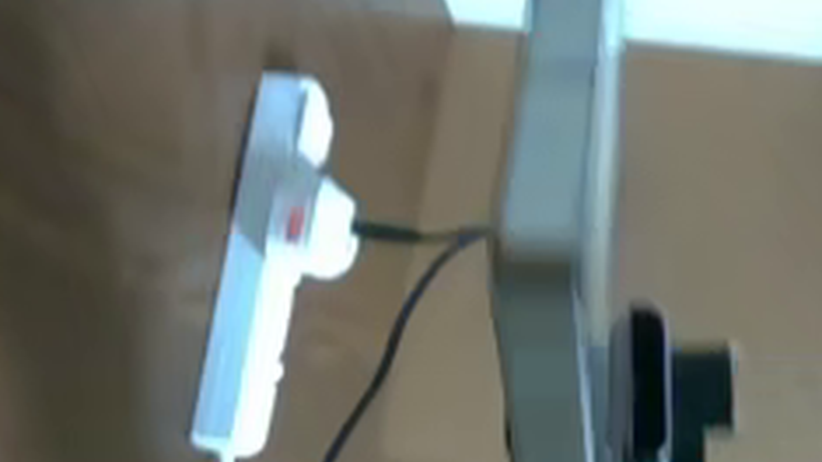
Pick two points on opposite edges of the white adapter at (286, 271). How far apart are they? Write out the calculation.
Physical span ≈ 20.5 cm
Edge pixels: (252, 453), (321, 88)
Span in the image = √((321 − 252)² + (453 − 88)²) = 371 px
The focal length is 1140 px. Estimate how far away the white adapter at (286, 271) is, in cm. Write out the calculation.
Depth = focal length × physical span / span in the image = 1140 × 20.5 / 371 = 63.0 cm
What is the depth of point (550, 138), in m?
0.11
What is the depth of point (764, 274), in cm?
96.6
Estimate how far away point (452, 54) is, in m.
1.07
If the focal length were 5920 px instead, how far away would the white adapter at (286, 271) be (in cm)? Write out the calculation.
Depth = focal length × physical span / span in the image = 5920 × 20.5 / 371 = 327.1 cm
